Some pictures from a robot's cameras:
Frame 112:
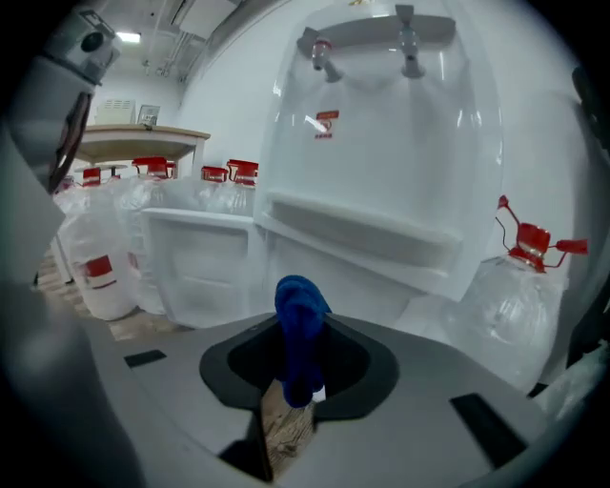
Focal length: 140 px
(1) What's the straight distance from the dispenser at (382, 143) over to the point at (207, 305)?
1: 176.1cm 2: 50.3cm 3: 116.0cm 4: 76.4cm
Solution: 2
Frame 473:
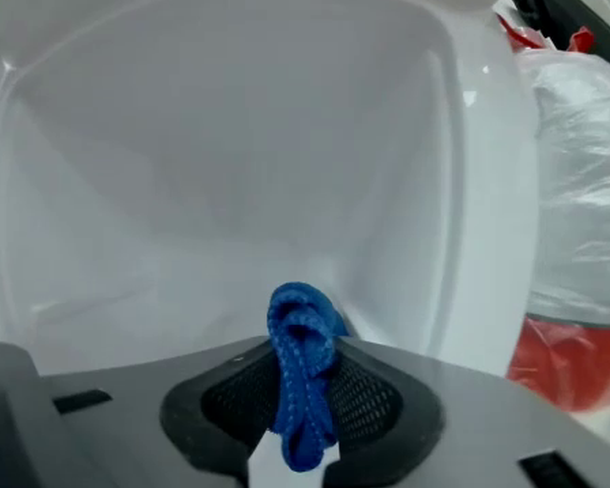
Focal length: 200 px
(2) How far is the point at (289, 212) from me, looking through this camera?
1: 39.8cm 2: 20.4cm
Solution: 2
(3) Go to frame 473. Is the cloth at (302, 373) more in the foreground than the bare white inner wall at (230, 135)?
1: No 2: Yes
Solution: 2
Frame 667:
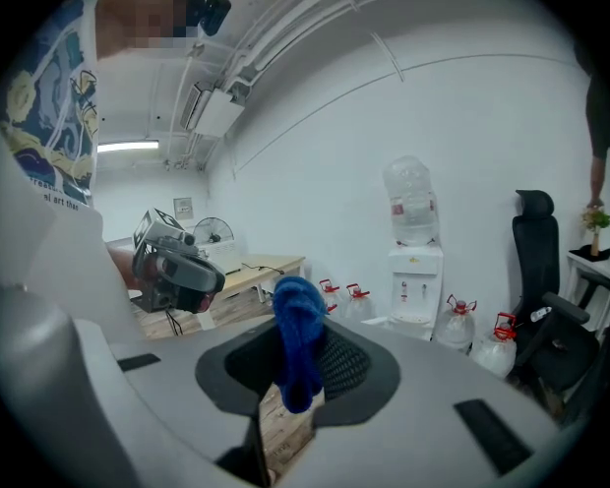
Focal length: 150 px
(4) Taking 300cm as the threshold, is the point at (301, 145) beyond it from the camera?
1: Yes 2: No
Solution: 2
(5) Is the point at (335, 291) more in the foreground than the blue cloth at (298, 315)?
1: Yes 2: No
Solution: 2
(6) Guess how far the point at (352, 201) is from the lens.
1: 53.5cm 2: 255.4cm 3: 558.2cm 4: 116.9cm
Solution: 4
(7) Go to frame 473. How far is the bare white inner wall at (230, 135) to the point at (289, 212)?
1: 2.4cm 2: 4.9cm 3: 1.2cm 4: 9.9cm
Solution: 4
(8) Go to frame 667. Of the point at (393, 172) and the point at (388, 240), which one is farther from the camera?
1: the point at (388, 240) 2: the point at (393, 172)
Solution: 1
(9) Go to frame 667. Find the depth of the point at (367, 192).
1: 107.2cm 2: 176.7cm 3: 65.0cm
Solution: 1
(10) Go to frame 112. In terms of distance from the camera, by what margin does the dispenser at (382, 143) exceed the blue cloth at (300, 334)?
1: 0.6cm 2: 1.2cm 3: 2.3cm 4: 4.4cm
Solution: 4
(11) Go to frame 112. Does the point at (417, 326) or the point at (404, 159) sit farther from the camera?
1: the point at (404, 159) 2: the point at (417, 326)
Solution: 2
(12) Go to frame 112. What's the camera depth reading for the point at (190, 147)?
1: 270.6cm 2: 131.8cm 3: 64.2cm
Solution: 3
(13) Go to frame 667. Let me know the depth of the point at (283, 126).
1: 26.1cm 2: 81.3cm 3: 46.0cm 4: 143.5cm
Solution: 4
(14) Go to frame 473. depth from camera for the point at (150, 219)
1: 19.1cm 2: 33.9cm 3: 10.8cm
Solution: 1
